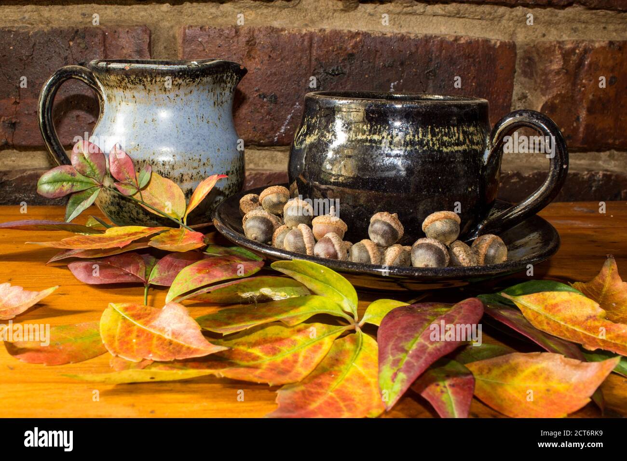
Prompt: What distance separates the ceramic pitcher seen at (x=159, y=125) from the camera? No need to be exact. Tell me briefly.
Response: I'd estimate 47 centimeters.

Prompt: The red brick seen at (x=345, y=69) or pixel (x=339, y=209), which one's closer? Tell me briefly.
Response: Pixel (x=339, y=209), I think.

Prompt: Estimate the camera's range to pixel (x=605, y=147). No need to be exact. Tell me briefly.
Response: About 62 centimeters.

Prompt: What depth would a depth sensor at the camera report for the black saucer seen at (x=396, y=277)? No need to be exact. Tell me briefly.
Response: The depth is 35 centimeters.

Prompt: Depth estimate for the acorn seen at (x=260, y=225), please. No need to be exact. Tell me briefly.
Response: Looks like 40 centimeters.

